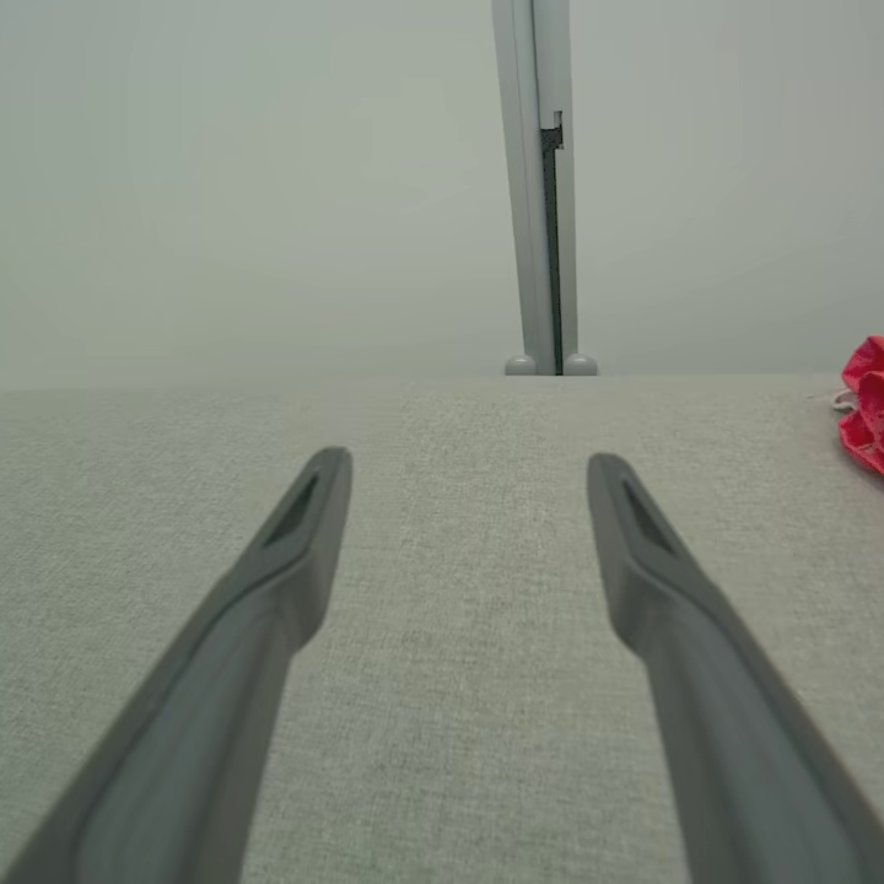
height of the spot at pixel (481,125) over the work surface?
It's 13 centimeters up.
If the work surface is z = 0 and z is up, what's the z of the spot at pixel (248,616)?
It's 13 centimeters up.
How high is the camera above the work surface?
It's 19 centimeters up.
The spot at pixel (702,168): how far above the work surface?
It's 7 centimeters up.
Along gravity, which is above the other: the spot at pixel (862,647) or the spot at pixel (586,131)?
The spot at pixel (586,131) is higher.
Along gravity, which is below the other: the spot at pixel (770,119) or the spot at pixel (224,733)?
It's the spot at pixel (770,119).
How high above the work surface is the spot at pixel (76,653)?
Its height is 0 centimeters.
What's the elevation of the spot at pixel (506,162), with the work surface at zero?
Its height is 9 centimeters.
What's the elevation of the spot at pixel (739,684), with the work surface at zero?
It's 13 centimeters up.
